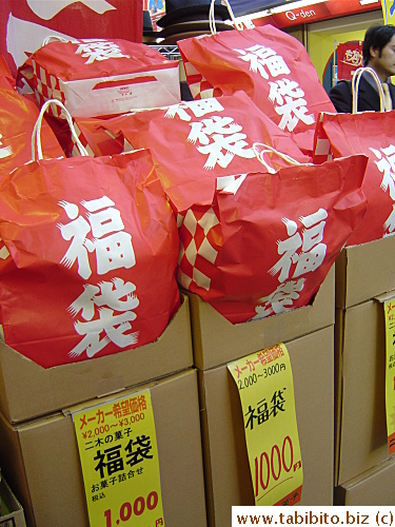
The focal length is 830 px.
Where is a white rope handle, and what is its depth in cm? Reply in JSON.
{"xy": [38, 130], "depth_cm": 133.1}
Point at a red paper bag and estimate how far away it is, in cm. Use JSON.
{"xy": [203, 142], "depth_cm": 150.0}
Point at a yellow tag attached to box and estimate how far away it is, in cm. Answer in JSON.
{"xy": [270, 424], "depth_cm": 147.0}
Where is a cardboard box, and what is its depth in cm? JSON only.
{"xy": [360, 390], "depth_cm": 164.0}
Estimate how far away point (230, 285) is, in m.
1.31
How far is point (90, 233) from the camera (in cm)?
125.2
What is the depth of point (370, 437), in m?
1.68
